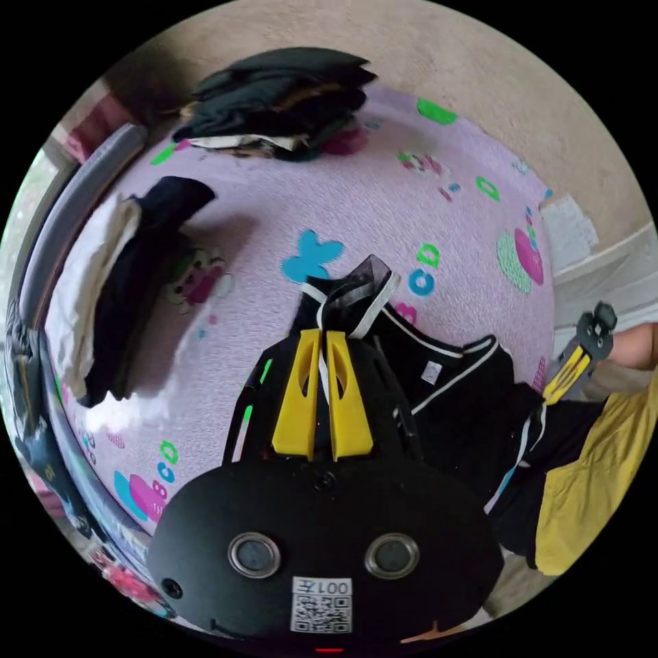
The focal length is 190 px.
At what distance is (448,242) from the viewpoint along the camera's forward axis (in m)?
0.279

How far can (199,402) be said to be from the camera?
0.241m

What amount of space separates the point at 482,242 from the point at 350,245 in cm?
27.5

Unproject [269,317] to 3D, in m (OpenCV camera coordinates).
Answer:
(-0.087, -0.024, 0.255)

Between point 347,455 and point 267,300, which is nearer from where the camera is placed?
point 347,455

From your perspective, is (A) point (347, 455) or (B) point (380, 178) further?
(B) point (380, 178)

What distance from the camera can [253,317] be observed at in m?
0.254

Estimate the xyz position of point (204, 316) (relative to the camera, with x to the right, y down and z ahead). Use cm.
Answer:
(-19.3, -2.8, 25.1)

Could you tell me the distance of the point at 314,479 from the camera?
47 millimetres

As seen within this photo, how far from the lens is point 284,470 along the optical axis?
49 millimetres

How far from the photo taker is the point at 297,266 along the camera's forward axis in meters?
0.263

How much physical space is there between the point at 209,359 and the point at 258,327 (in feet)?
0.301

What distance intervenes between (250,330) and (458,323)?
310mm

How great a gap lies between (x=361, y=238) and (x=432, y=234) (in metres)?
0.130

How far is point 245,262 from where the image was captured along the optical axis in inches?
10.28

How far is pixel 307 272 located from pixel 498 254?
1.254 feet

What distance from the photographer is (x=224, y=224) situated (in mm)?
267

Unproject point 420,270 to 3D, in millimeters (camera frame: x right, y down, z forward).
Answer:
(135, -99, 269)

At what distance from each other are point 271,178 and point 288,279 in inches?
8.81

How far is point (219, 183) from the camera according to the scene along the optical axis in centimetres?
27.6
